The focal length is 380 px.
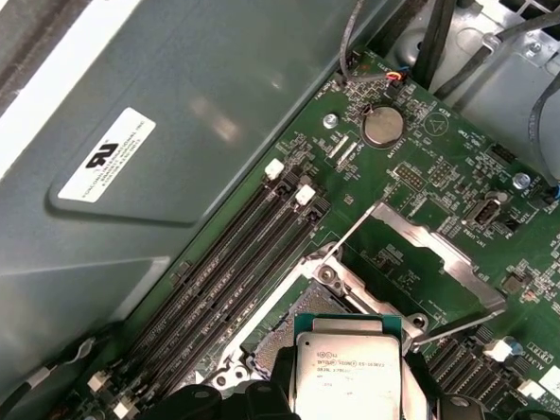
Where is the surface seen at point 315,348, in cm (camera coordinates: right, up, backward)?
(1.4, -5.6, -15.0)

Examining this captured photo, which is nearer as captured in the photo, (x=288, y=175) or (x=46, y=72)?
(x=46, y=72)

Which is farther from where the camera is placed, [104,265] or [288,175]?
[288,175]

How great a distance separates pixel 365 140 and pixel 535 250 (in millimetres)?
99

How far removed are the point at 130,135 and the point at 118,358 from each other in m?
0.158

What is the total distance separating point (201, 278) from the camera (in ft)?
0.673

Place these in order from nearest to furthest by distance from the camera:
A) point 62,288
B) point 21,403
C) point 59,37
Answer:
point 59,37 < point 62,288 < point 21,403

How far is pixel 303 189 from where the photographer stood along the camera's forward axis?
7.26 inches

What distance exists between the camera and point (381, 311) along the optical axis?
0.181 metres

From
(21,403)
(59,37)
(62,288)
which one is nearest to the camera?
(59,37)

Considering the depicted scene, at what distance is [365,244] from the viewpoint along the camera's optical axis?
0.196 metres

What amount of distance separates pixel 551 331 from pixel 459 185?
8.3 cm

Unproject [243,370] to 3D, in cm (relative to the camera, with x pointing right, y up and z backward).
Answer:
(-1.9, -8.4, -19.5)

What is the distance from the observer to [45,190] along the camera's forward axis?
0.290 ft

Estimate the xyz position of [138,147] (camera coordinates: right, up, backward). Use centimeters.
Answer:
(-4.1, 1.8, -10.8)

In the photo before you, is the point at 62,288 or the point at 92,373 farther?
the point at 92,373

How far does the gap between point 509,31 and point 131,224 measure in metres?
0.216

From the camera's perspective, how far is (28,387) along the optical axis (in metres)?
0.164

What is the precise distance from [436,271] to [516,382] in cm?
6.0

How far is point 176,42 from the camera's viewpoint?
0.295 feet

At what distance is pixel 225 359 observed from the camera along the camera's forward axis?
20.0 centimetres

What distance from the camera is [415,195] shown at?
0.195 metres

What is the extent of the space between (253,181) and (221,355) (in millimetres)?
96
